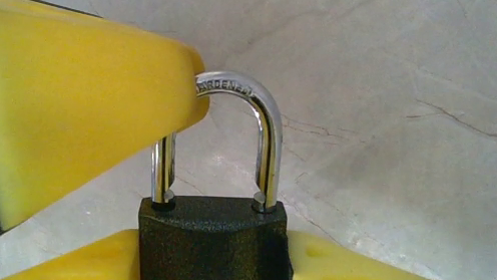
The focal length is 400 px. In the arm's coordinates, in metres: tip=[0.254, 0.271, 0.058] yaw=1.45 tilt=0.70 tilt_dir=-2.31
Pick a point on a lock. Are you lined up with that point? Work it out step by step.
Lock: pixel (213, 263)
Going straight down, the gripper lands at: (210, 252)
Error right in the image ≈ 0.009 m
Error up in the image ≈ 0.005 m, ignoring height (the point only appears below the landing spot because of the viewpoint)
Image right, in the arm's axes = (cos(yaw), sin(yaw)) = (cos(1.45), sin(1.45)) = (0.121, 0.993)
Image up, in the arm's axes = (-sin(yaw), cos(yaw)) = (-0.993, 0.121)
Move = error right * image right + error up * image up = 0.009 * (0.121, 0.993) + 0.005 * (-0.993, 0.121) = (-0.004, 0.010) m
Goal = tip + move = (0.254, 0.271) + (-0.004, 0.010) = (0.250, 0.281) m
Distance to move = sqrt((-0.004)^2 + 0.010^2) = 0.011 m
Lined up (within 0.02 m)? 0.011 < 0.02, so yes
